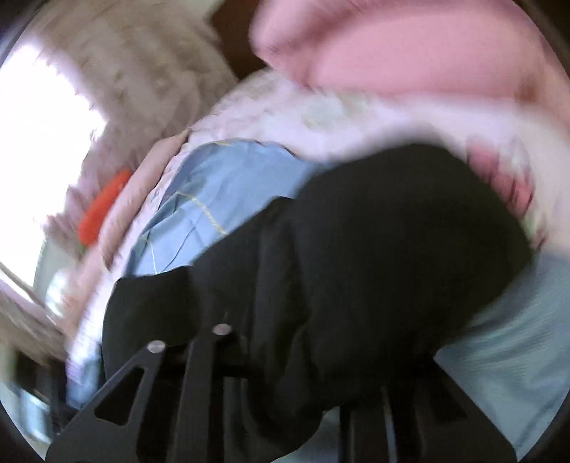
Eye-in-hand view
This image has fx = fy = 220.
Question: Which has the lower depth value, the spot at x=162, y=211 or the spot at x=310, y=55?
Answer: The spot at x=310, y=55.

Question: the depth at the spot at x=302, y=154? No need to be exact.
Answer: About 26cm.

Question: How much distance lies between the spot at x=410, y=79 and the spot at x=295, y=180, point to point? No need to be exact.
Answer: About 18cm.

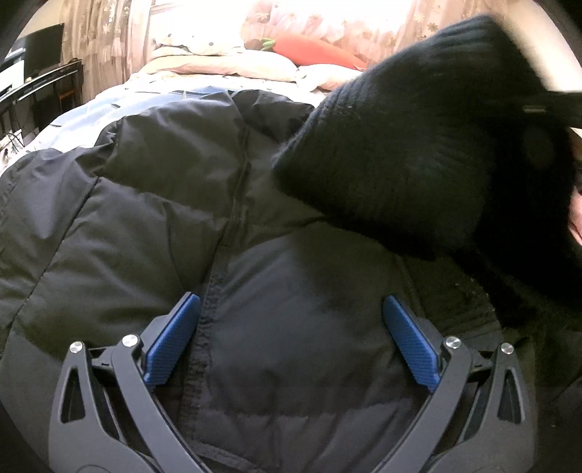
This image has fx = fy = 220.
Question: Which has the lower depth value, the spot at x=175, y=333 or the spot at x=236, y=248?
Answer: The spot at x=175, y=333.

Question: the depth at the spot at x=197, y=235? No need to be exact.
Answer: About 12cm.

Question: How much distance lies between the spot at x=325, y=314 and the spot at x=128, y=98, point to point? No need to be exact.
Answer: About 51cm.

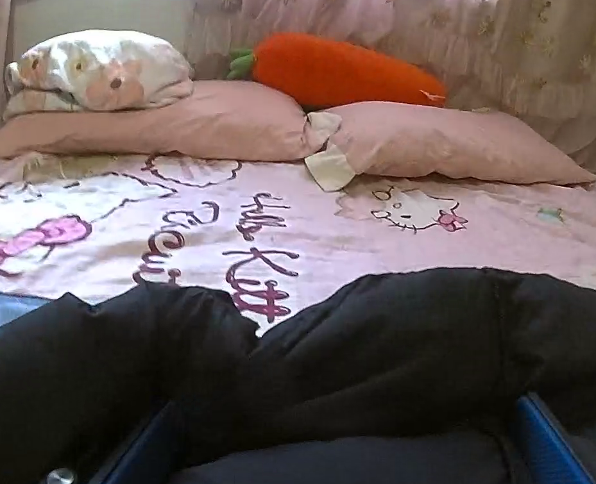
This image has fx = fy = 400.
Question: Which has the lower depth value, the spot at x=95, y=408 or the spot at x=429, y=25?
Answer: The spot at x=95, y=408.

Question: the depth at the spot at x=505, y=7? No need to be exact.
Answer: About 86cm.

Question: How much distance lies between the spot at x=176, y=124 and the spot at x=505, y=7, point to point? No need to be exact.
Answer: About 93cm.

